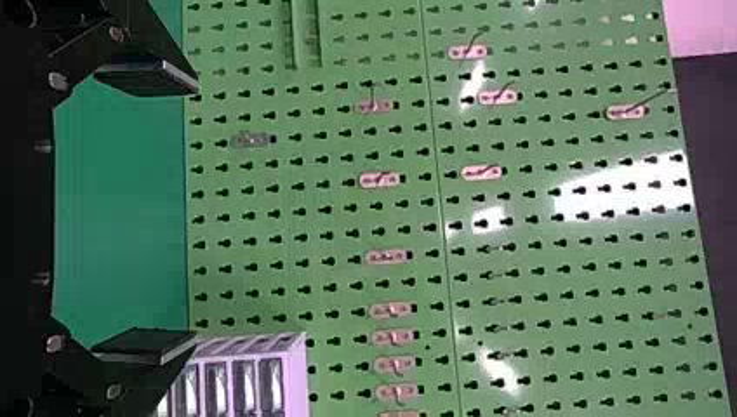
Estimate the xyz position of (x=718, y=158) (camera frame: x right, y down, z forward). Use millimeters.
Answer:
(869, -129, 920)

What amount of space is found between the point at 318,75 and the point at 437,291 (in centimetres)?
48.5

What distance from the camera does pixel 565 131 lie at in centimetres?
73.9

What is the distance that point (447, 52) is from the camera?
0.758m

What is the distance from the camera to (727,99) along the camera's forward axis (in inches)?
36.51

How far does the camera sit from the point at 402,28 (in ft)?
2.508

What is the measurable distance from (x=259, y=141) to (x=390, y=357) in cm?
48.4

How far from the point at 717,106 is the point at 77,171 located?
1.330 meters

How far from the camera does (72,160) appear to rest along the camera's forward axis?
1.485 ft

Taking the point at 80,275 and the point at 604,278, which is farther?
the point at 604,278

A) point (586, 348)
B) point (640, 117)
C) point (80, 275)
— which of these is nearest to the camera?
point (80, 275)

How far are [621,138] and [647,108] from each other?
75 mm

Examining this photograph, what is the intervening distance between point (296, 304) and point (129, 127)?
16.01 inches

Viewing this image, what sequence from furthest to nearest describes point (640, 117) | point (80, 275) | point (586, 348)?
point (640, 117) > point (586, 348) > point (80, 275)

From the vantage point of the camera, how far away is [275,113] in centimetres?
75.5

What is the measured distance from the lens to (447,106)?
0.745 metres

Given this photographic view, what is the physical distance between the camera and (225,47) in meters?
0.763

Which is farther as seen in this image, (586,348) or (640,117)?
(640,117)

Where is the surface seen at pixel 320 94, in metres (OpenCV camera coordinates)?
(-0.093, -0.233, 0.751)

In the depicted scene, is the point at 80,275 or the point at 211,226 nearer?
the point at 80,275

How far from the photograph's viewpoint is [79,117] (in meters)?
0.467

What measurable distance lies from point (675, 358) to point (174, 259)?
94.2cm

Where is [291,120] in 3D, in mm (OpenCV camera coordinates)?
(-152, -180, 747)
